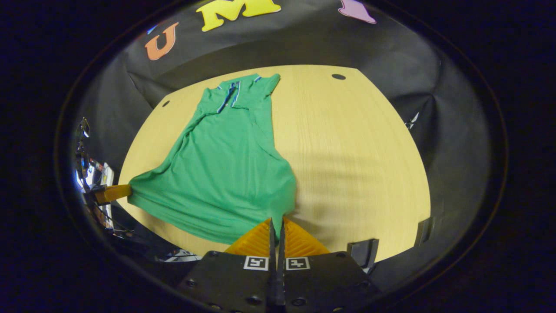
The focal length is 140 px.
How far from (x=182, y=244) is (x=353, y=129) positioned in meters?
0.470

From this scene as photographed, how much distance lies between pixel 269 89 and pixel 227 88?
0.186 meters

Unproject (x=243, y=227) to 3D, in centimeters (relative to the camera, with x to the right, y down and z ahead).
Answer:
(-5.7, 12.4, 19.7)

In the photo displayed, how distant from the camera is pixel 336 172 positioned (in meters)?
0.229

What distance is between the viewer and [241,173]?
24.8 centimetres

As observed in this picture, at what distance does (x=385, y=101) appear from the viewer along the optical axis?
1.017ft

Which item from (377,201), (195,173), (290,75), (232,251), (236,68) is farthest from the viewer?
(236,68)

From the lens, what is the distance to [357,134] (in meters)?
0.262

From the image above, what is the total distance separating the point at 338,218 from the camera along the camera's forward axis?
0.190 m

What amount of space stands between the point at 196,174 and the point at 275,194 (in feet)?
0.574

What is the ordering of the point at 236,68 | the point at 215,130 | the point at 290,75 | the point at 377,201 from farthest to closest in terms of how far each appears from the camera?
the point at 236,68 → the point at 290,75 → the point at 215,130 → the point at 377,201

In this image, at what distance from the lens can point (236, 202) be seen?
22.0 cm

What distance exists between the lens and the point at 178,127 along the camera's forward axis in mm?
355

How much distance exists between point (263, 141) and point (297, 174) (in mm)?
103

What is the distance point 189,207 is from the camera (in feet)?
0.716

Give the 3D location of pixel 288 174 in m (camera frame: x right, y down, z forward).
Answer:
(0.017, 0.027, 0.234)

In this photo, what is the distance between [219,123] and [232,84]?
0.659 ft

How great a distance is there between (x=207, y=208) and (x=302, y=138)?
0.787 feet

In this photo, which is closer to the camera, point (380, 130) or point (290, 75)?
point (380, 130)

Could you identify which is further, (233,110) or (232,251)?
(233,110)

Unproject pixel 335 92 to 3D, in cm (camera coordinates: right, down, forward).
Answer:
(17.3, -23.2, 34.5)

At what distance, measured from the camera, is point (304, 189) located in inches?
8.75

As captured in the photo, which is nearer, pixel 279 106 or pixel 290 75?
pixel 279 106
